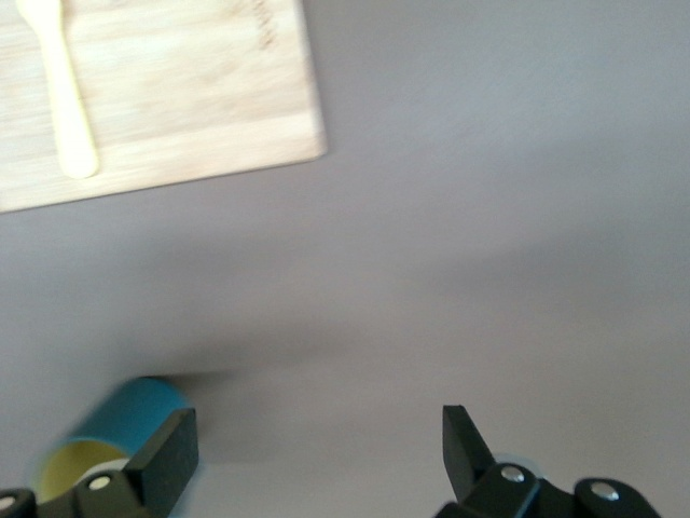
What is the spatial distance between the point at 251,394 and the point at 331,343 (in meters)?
0.09

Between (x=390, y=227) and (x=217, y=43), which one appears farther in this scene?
(x=390, y=227)

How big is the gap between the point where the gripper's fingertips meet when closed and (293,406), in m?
0.23

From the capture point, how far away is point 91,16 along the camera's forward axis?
29.9 centimetres

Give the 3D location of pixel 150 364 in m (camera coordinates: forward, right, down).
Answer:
(0.364, -0.173, 0.091)

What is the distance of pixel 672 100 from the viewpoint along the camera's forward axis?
35.2 centimetres

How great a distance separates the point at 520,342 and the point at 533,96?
21.6cm

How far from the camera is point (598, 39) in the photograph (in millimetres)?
339

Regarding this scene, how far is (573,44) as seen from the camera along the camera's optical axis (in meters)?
0.34

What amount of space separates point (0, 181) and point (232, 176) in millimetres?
177

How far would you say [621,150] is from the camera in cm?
35.8

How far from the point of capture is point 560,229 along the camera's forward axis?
36.7cm

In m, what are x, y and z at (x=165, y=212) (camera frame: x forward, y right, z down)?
(0.340, -0.149, -0.040)

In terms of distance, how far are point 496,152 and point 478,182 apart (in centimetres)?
2.9

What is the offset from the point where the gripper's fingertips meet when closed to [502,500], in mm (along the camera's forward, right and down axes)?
(-70, 46, -5)

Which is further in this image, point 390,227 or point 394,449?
point 394,449

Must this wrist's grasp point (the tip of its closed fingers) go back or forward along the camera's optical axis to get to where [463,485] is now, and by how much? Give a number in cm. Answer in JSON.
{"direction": "back", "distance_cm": 4.2}

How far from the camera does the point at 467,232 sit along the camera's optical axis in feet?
1.19

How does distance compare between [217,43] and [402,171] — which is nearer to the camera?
[217,43]

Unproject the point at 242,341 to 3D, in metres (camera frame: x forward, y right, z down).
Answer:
(0.368, -0.093, 0.071)

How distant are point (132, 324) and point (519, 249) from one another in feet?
1.13

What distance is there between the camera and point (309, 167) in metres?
0.34

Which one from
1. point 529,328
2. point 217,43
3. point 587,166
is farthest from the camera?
point 529,328

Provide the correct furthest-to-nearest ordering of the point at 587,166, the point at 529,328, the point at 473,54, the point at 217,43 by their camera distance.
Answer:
the point at 529,328 → the point at 587,166 → the point at 473,54 → the point at 217,43

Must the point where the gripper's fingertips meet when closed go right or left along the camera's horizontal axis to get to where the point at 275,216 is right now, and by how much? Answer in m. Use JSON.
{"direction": "left", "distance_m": 0.050}

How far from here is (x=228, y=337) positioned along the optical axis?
1.203ft

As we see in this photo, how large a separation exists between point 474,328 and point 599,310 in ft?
0.39
